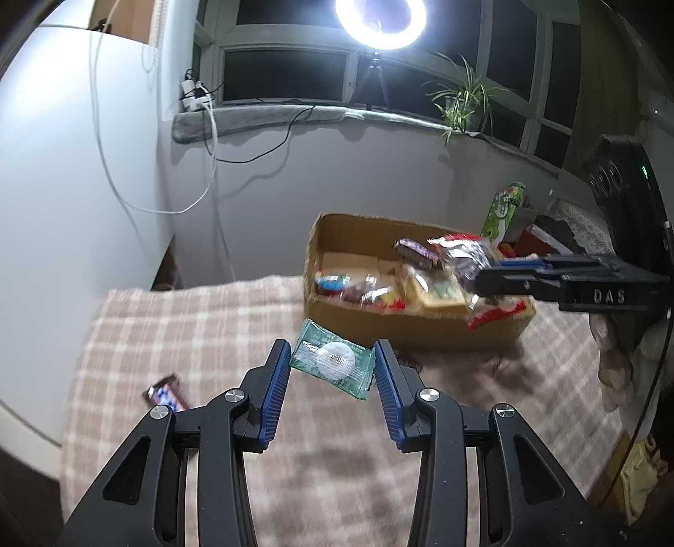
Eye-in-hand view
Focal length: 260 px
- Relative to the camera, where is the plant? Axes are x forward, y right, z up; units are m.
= [0.545, 0.414, 0.541]
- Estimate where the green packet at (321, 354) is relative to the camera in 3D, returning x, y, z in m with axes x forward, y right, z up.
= [0.117, -0.005, -0.034]
